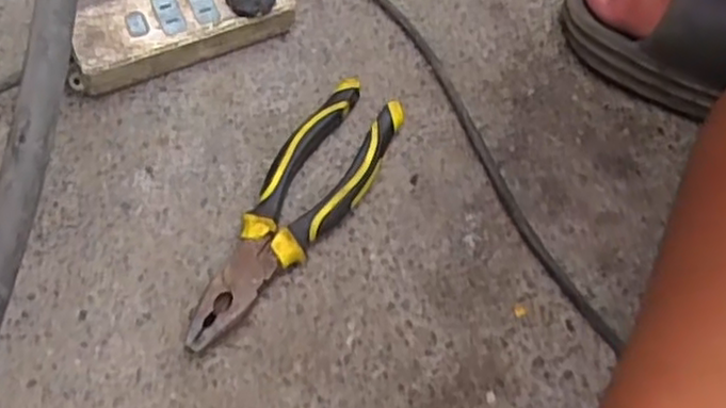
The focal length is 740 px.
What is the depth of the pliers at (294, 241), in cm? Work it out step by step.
Edges: (360, 87), (185, 350)
Real size parallel to the image plane: about 19.2 cm
Size in the image = sqrt((360 - 185)^2 + (350 - 87)^2) = 316 px
Distance = focal length * real size / size in the image = 740 * 19.2 / 316 = 45.0 cm
